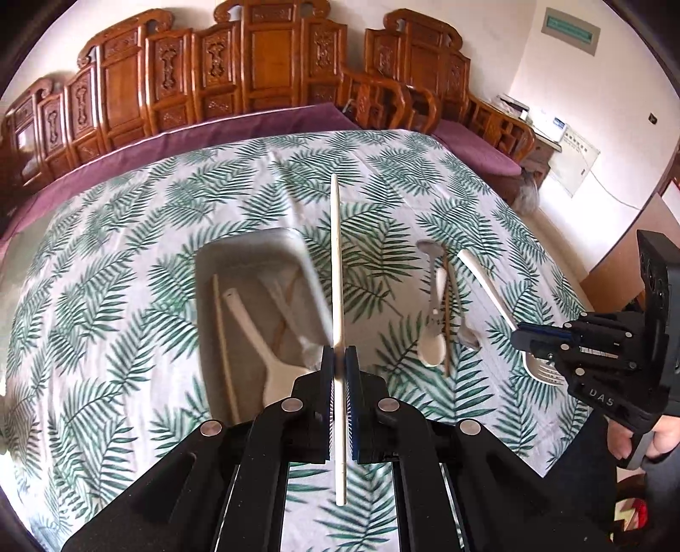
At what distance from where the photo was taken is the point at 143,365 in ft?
0.73

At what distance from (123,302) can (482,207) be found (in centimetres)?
65.1

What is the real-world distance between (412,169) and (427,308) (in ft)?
1.16

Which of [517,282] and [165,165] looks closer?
[517,282]

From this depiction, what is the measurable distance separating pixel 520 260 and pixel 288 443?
49.1 centimetres

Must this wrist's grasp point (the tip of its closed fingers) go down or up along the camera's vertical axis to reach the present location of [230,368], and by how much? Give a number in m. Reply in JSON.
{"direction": "down", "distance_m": 0.045}

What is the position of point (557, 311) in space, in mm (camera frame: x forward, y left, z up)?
(344, -387, -40)

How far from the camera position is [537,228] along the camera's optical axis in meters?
1.42

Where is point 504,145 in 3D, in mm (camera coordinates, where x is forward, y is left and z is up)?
(1049, -889, 777)

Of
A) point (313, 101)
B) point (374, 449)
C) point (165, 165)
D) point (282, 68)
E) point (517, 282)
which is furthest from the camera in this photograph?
point (313, 101)

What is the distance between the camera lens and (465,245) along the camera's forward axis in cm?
39.3

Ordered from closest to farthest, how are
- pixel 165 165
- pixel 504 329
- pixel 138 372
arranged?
1. pixel 138 372
2. pixel 504 329
3. pixel 165 165

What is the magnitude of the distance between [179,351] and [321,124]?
3.099ft

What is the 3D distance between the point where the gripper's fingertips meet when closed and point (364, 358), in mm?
145

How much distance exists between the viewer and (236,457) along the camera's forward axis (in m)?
0.06

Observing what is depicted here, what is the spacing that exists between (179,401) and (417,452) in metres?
0.25

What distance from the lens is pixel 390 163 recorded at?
515mm

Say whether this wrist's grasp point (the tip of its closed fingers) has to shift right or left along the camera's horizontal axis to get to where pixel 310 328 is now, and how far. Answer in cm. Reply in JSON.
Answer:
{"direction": "left", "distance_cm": 3.0}

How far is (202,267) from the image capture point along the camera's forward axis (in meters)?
0.26

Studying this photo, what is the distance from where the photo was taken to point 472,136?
108.8 centimetres

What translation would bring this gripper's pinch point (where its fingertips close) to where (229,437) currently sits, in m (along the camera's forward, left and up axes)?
(-0.064, 0.034, -0.011)

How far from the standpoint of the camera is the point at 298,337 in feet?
0.88

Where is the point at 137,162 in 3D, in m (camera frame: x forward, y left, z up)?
(0.647, 0.725, 0.454)

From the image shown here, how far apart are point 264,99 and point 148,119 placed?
21.63 inches

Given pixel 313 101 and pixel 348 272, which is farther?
pixel 313 101

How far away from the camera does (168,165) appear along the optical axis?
17.31 inches

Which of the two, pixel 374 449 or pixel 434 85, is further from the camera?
pixel 434 85
